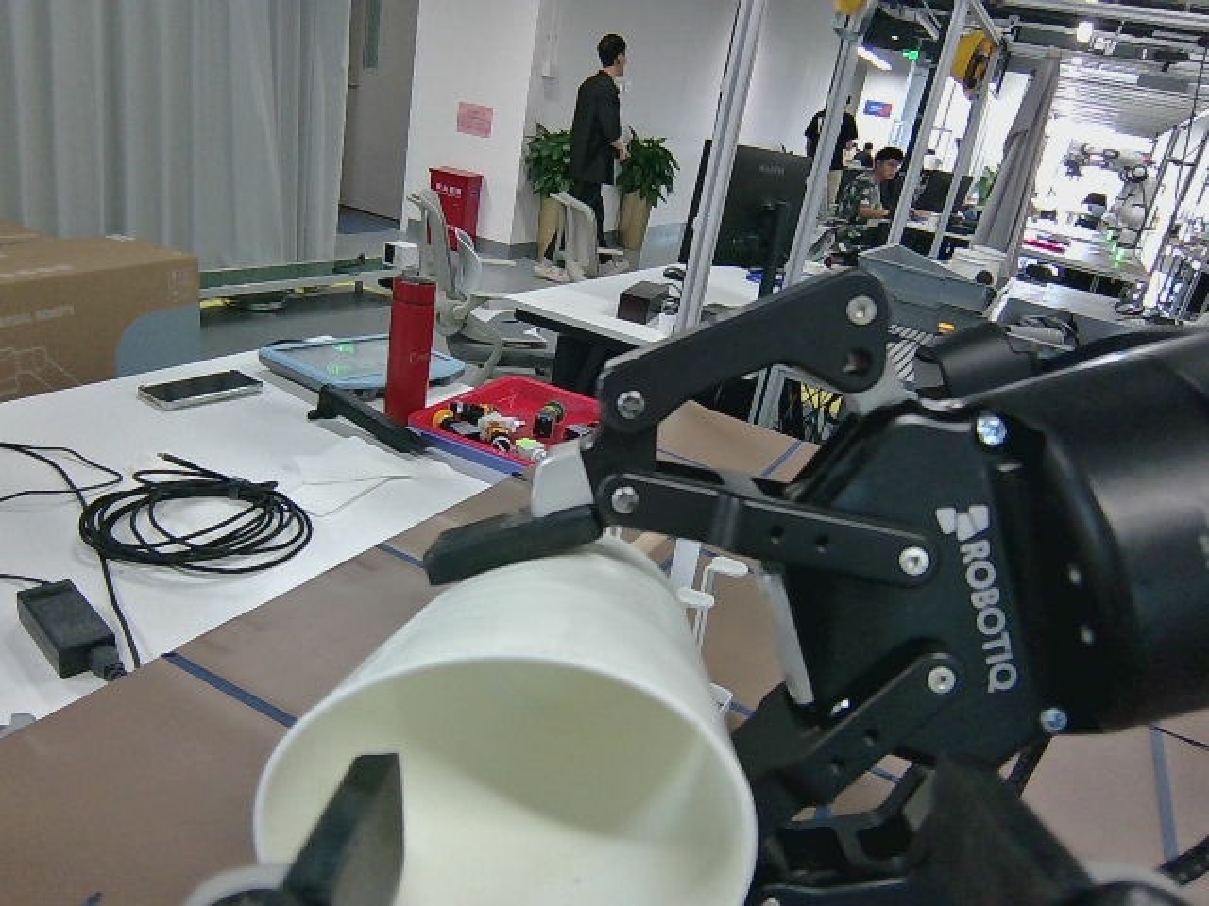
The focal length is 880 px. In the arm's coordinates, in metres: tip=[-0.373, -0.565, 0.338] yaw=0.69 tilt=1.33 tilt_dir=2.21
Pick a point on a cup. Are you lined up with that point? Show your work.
Cup: at (543, 706)
Where the gripper would land if lowered vertically: (677, 770)
Error right in the picture ~ -0.026 m
Error up in the picture ~ 0.007 m
Picture right, in the arm's axes = (cos(yaw), sin(yaw)) = (cos(0.69), sin(0.69)) = (0.771, 0.637)
Picture up, in the arm's axes = (-sin(yaw), cos(yaw)) = (-0.637, 0.771)
Move = error right * picture right + error up * picture up = -0.026 * (0.771, 0.637) + 0.007 * (-0.637, 0.771) = (-0.025, -0.011) m
Target = tip + move = (-0.373, -0.565) + (-0.025, -0.011) = (-0.398, -0.576) m
Length of the move = sqrt((-0.025)**2 + (-0.011)**2) = 0.027 m
Lined up (within 0.02 m)? 0.027 >= 0.02, so no
